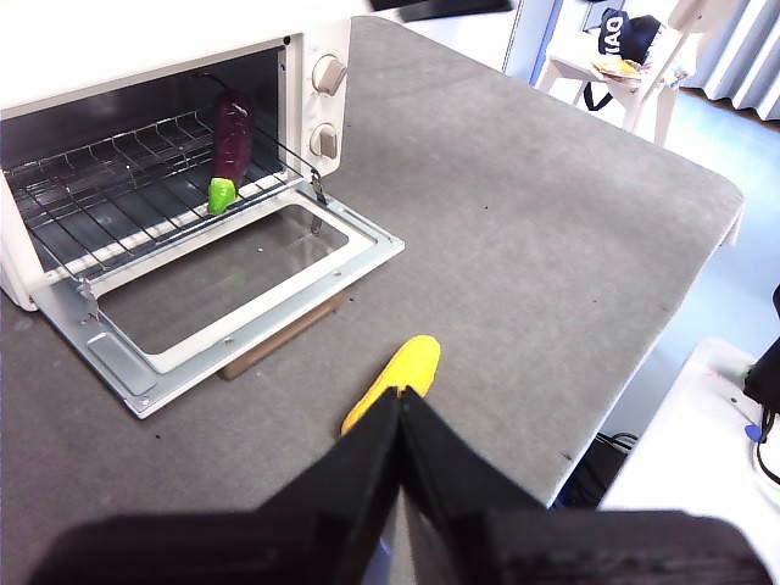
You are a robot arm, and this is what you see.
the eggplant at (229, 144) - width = 3.6 centimetres
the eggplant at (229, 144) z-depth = 54.2 centimetres
